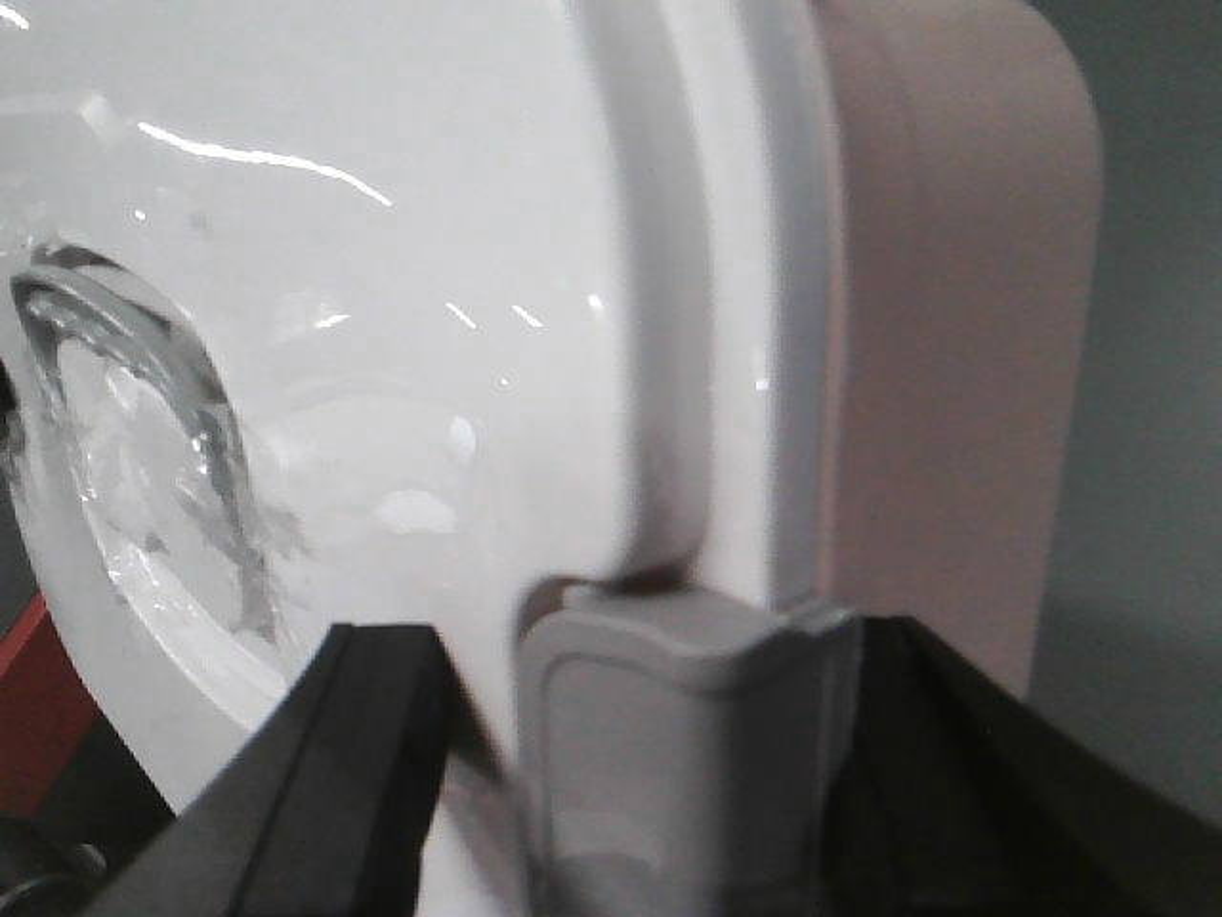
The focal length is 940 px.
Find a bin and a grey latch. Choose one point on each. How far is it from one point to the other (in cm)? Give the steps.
Bin: pixel (382, 287), depth ≈ 10.0 cm
Grey latch: pixel (667, 744), depth ≈ 8.1 cm
Difference across the image ≈ 5.1 cm
Depth difference = 10.0 - 8.1 = 1.9 cm
Total distance = √(difference across the image² + depth difference²) = √(5.1² + 1.9²) = 5.4 cm
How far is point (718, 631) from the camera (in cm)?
7.9
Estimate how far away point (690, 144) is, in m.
0.079
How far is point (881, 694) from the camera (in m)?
0.092
